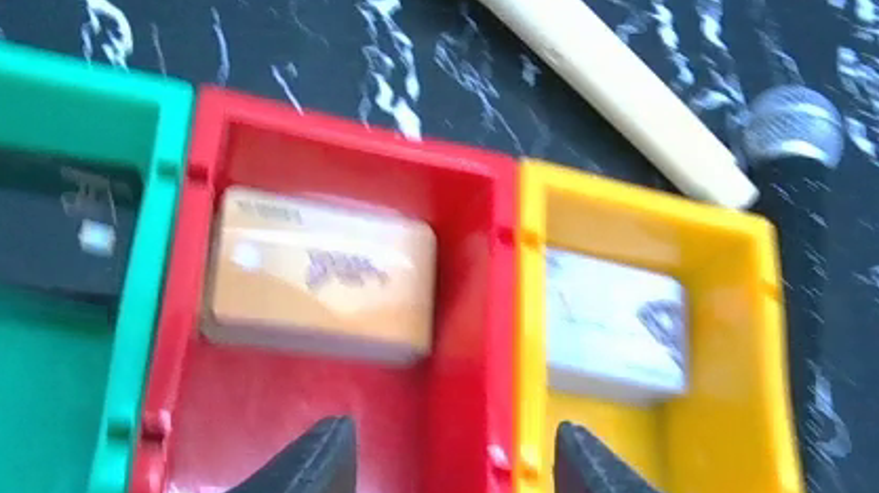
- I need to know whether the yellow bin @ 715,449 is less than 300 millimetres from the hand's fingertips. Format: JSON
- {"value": true}
